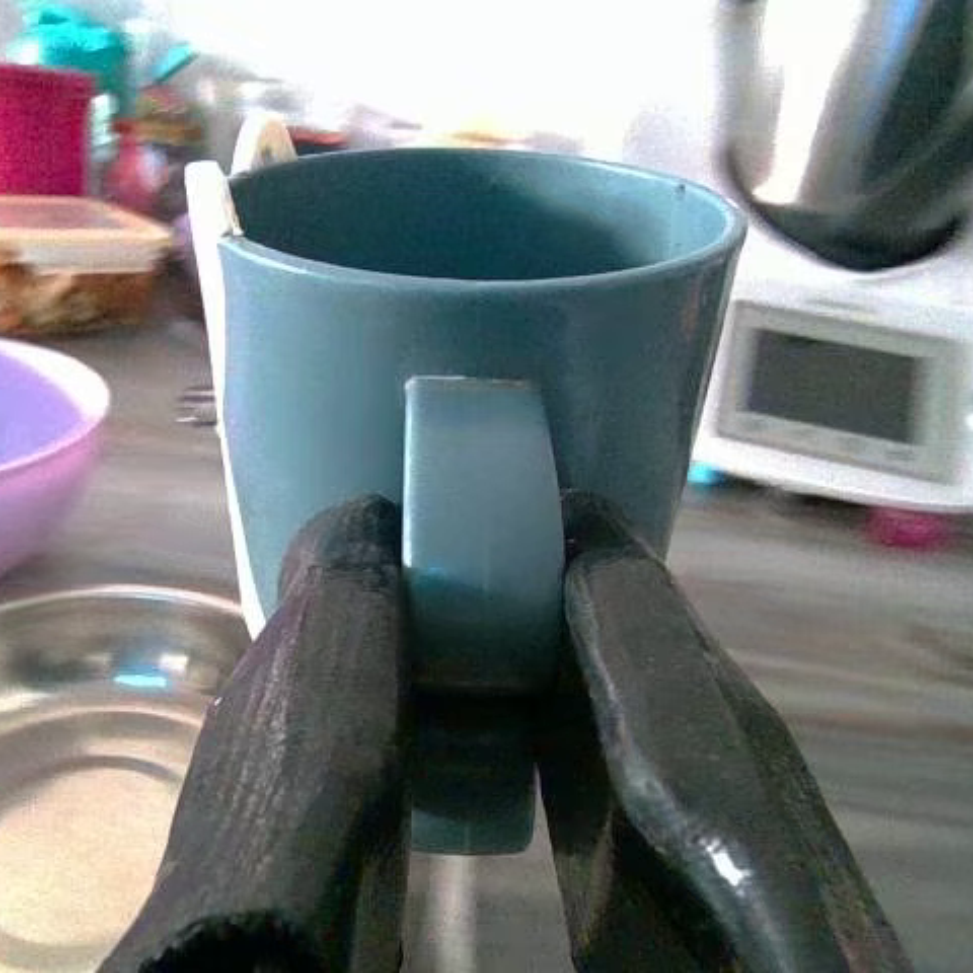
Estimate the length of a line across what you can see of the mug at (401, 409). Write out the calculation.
Real size ≈ 6.6 cm
Edge pixels: (216, 387), (690, 445)
Apparent size = √((690 - 216)² + (445 - 387)²) = 478 px
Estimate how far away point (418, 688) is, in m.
0.073
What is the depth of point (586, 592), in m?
0.070
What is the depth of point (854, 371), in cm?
42.9
